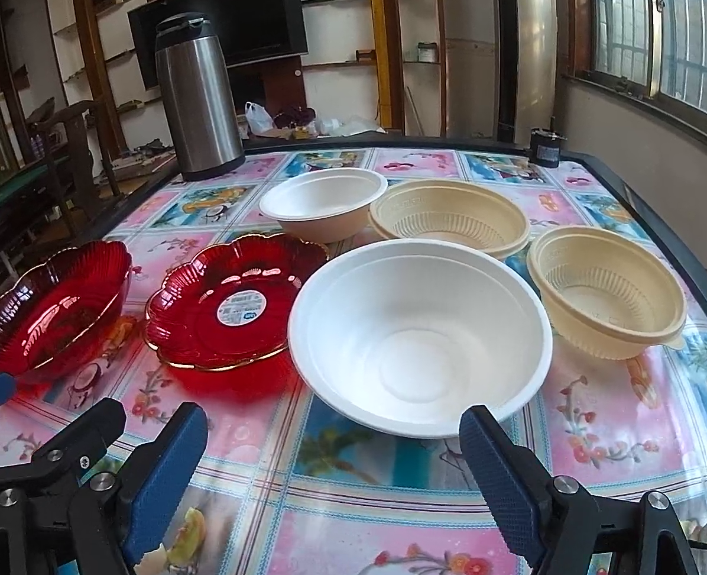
The camera sees pixel (292, 90) at a depth of 2.2 metres.
The camera sees pixel (230, 77) at a depth of 2.1 metres.
The camera sees pixel (103, 222) at a depth of 0.5 metres.
The camera sees pixel (298, 135) at a depth of 2.1 metres.
The camera sees pixel (143, 79) at a depth of 2.0 metres.
The distance separating pixel (298, 135) and pixel (292, 90) is roughly 0.4 metres.
The distance separating pixel (531, 373) and pixel (103, 222) is roughly 0.6 metres.
